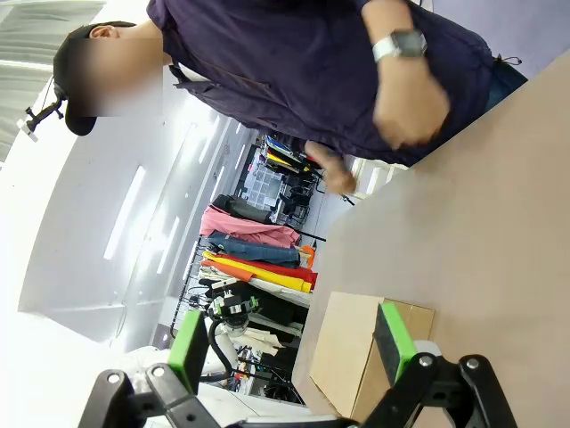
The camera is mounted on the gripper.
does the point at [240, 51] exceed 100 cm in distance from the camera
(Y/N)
N.
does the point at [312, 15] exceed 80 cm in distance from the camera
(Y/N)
N.
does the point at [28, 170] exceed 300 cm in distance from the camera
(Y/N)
N.
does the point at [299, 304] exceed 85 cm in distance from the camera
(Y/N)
Y.
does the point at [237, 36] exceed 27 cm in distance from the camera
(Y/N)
Y.
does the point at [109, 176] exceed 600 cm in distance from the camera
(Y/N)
N.
